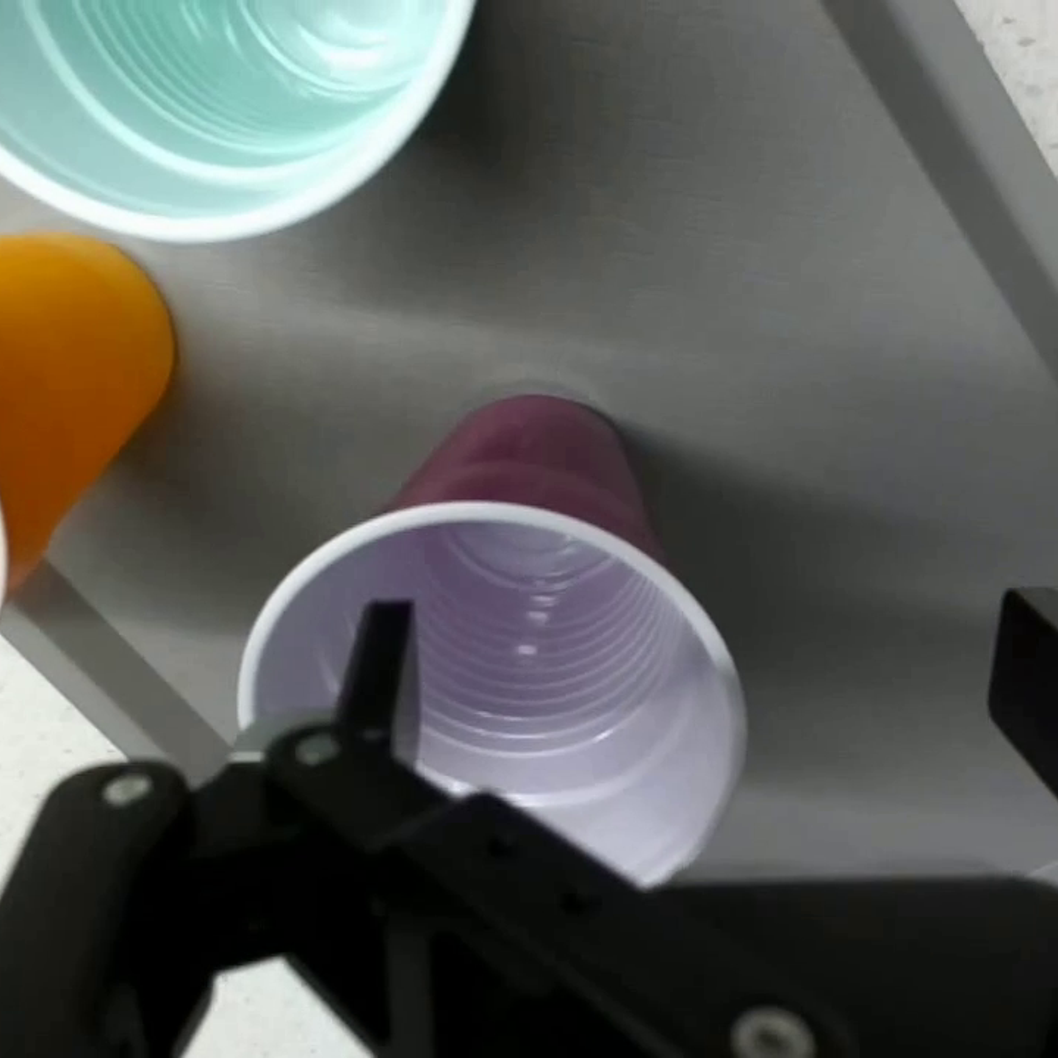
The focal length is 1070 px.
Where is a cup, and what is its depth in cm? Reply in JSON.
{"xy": [576, 673], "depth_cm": 26.4}
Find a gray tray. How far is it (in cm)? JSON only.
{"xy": [713, 222], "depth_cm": 27.0}
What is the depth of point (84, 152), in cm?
17.5
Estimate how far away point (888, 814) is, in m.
0.336
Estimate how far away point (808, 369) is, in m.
0.282
